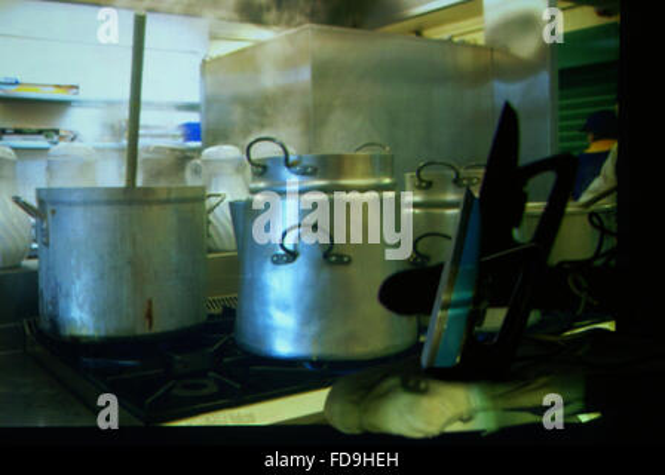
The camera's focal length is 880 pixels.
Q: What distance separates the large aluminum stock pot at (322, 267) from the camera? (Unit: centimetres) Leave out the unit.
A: 183.2
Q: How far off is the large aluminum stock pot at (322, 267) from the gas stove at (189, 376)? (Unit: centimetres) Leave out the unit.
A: 36.7
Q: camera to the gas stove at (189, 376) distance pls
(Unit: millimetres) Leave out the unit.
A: 1866
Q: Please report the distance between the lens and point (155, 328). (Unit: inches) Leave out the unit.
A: 77.6
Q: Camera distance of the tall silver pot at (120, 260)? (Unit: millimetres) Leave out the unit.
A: 1942
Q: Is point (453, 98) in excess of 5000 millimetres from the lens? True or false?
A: false
